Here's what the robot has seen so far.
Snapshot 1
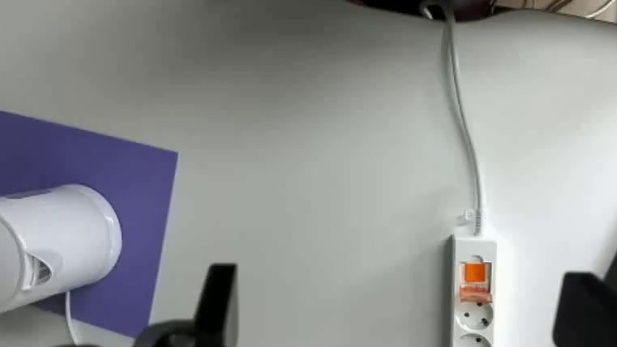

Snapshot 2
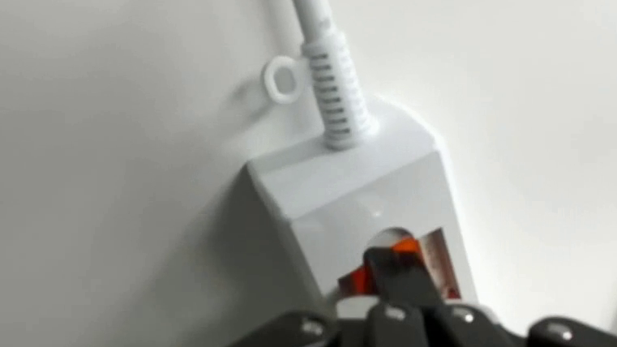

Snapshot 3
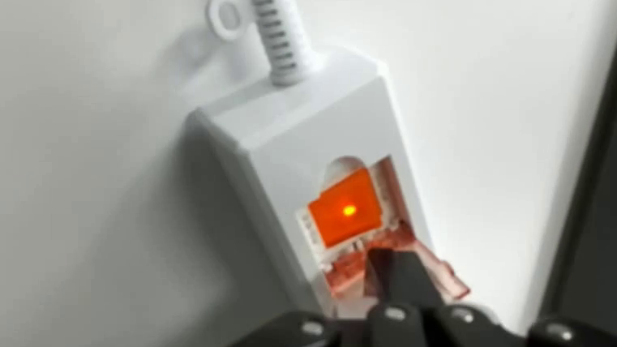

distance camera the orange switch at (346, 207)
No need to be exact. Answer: 19 cm
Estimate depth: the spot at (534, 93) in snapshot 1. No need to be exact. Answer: 67 cm
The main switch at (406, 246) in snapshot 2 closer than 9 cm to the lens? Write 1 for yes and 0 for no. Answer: 0
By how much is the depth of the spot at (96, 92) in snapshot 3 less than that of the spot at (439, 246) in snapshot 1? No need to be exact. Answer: 52 cm
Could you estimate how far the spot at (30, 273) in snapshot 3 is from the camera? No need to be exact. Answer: 19 cm
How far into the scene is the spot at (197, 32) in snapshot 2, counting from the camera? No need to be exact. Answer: 17 cm
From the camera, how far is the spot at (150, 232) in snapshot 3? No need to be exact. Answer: 20 cm
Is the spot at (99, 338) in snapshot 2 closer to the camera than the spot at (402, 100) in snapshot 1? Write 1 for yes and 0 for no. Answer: 1
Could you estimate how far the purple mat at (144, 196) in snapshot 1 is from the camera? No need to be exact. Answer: 77 cm
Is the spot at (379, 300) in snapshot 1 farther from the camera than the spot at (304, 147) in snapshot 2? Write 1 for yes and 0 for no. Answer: 1
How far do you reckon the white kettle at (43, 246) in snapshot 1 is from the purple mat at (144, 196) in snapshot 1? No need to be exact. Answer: 16 cm
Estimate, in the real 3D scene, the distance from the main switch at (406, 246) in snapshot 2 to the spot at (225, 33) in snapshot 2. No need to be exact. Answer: 8 cm
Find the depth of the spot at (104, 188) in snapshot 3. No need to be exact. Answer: 19 cm
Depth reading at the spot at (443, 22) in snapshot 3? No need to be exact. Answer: 23 cm
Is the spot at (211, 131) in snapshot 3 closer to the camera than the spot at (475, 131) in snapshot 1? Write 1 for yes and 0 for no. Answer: 1
